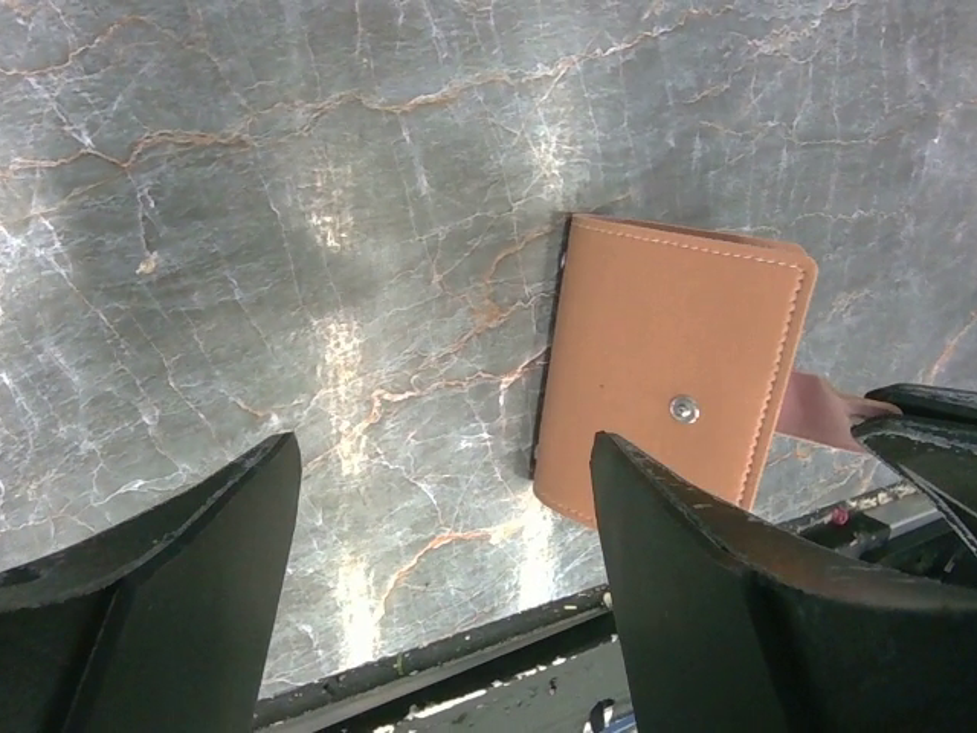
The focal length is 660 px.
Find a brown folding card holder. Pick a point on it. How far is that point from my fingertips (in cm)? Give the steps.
Where the fingertips would meet: at (444, 451), depth ≈ 14.9 cm
Brown folding card holder: at (683, 298), depth ≈ 19.7 cm
Ahead = object depth - fingertip depth = 19.7 - 14.9 = 4.8 cm
Right of the fingertips ≈ 7.1 cm
Down from the fingertips ≈ -3.9 cm
Straight-line distance = √(ahead² + right² + down²) = √(4.8² + 7.1² + (-3.9)²) = 9.4 cm
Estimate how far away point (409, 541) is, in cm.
24.2
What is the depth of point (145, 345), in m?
0.179
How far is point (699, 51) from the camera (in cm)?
22.6
